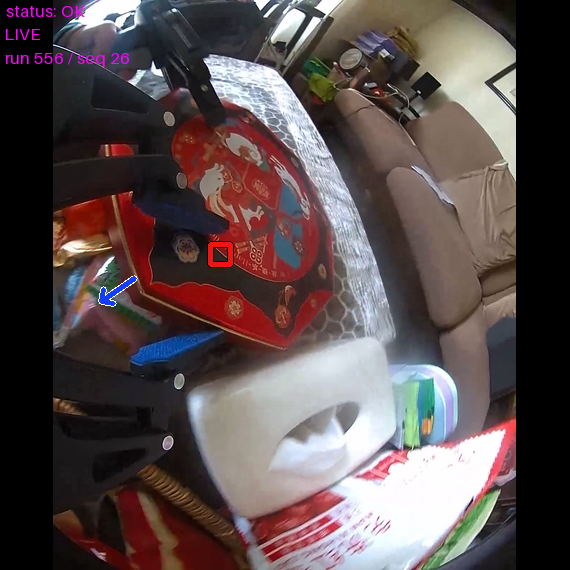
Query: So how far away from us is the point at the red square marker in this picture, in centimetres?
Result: About 13.2 centimeters from the camera.
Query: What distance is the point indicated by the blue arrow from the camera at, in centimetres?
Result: 12.5 centimeters, roughly.
